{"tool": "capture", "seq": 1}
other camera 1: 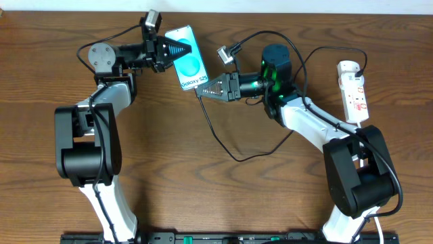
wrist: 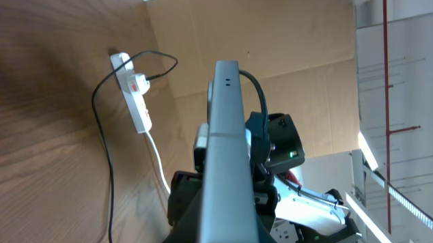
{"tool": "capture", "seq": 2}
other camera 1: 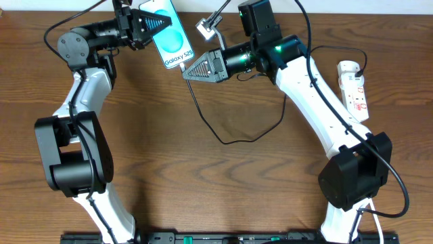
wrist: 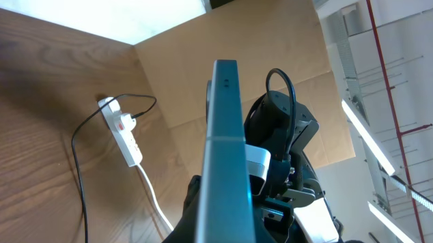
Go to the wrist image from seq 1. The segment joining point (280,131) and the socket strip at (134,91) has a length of 39.9 centimeters.
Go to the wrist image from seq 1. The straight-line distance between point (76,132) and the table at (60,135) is 3.5 centimeters.
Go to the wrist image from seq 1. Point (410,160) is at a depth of 317.1 centimeters.
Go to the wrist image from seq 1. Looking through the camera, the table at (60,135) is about 33.9 centimeters away.
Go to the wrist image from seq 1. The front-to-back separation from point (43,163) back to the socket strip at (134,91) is 24.1 centimeters.
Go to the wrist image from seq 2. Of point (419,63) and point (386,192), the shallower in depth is point (419,63).
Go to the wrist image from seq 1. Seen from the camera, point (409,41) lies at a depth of 267.2 centimeters.
